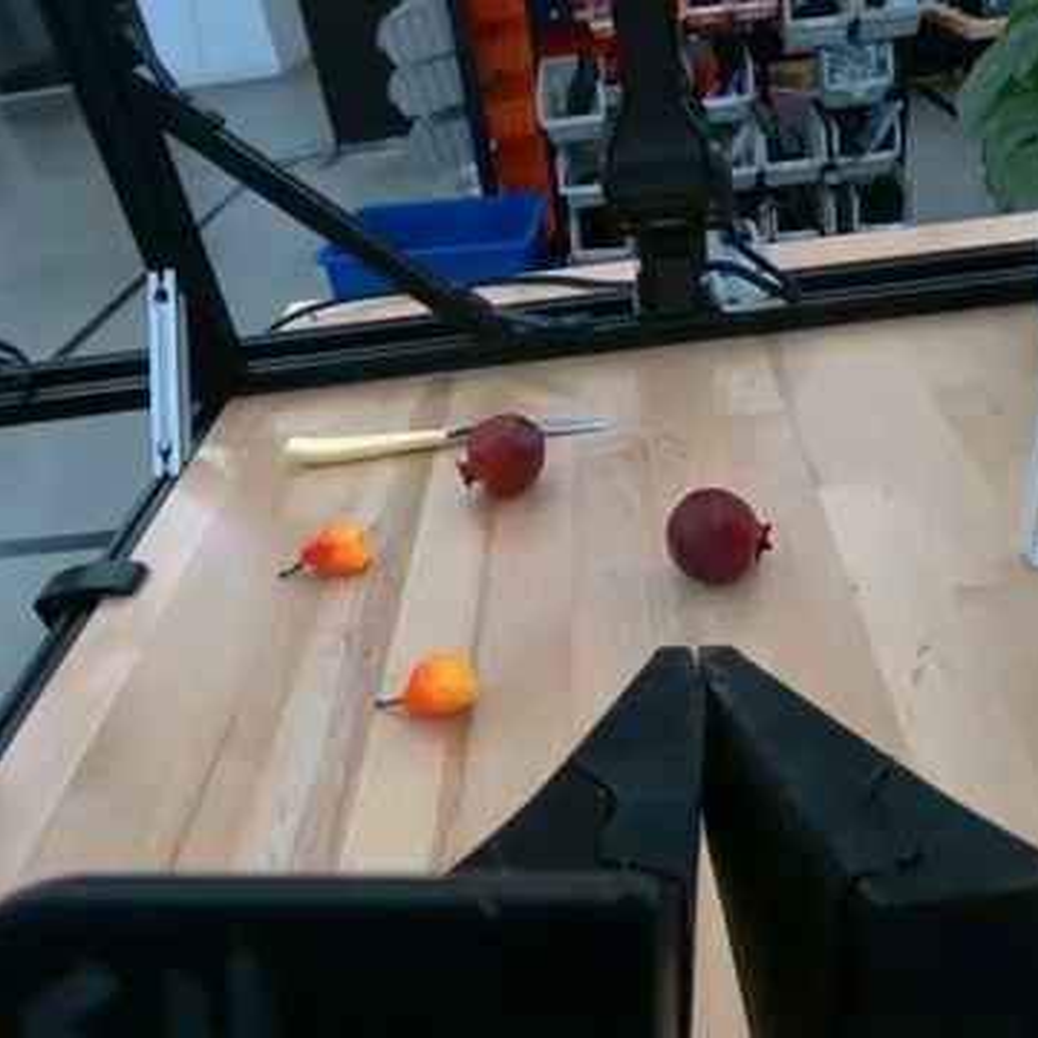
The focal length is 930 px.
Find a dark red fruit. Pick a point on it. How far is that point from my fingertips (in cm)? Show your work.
Where the fingertips would meet: pixel (686, 681), depth: about 10.9 cm
Dark red fruit: pixel (719, 543), depth: about 46.3 cm
Forward = object depth - fingertip depth = 46.3 - 10.9 = 35.4 cm
Right of the fingertips: about 5.1 cm
Down from the fingertips: about -0.8 cm
Straight-line distance = sqrt(forward^2 + right^2 + down^2) = sqrt(35.4^2 + 5.1^2 + (-0.8)^2) = 35.8 cm
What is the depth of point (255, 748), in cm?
42.7
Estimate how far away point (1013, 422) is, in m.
0.57
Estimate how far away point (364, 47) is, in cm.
379.7
